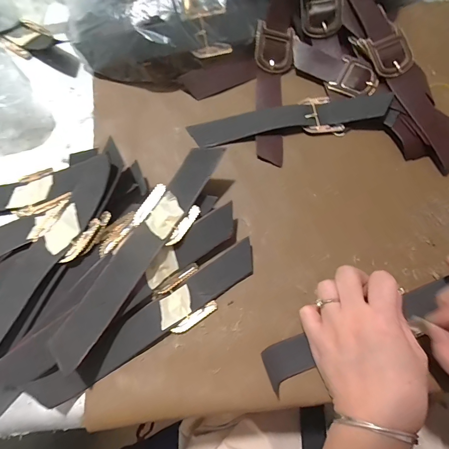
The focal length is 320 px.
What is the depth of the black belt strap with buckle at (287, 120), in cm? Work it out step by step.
Endpoints: (190, 135), (392, 102)
Physical size ≈ 23.4 cm
Apparent size = √((392 - 190)² + (135 - 102)²) = 205 px
Depth = focal length × physical size / apparent size = 320 × 23.4 / 205 = 36.5 cm
